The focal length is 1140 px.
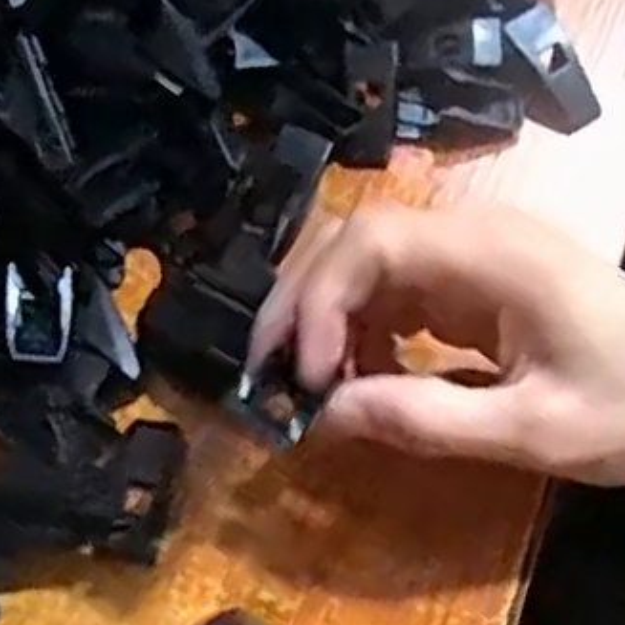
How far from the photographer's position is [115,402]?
352mm

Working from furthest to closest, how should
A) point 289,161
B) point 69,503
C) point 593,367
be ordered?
point 289,161
point 69,503
point 593,367

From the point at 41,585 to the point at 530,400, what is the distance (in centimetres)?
15.4

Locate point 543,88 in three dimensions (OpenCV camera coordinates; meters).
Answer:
(0.078, -0.075, 0.380)

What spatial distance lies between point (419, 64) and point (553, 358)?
0.149 m

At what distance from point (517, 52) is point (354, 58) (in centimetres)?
5.4

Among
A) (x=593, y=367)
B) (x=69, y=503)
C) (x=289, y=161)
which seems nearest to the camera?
(x=593, y=367)

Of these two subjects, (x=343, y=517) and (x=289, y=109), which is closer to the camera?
(x=343, y=517)

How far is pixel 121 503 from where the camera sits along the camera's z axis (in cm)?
33.7

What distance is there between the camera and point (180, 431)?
34.8 cm

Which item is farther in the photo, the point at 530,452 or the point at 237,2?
the point at 237,2

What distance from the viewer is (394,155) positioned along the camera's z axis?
38.2cm

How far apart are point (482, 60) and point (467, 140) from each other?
27mm

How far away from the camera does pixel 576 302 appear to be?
0.900 ft

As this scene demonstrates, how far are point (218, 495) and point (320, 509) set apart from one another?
0.100ft

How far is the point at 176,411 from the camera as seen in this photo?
0.351 metres

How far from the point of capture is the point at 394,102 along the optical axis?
380mm

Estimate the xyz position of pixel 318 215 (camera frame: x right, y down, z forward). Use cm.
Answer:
(0.2, -3.2, 37.5)

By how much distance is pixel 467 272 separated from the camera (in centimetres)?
27.2

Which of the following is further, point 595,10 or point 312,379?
point 595,10

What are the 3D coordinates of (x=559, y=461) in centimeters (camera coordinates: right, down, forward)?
(5.9, 3.6, 27.4)

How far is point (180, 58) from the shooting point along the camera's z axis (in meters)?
0.365

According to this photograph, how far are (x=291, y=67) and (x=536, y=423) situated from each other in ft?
0.538
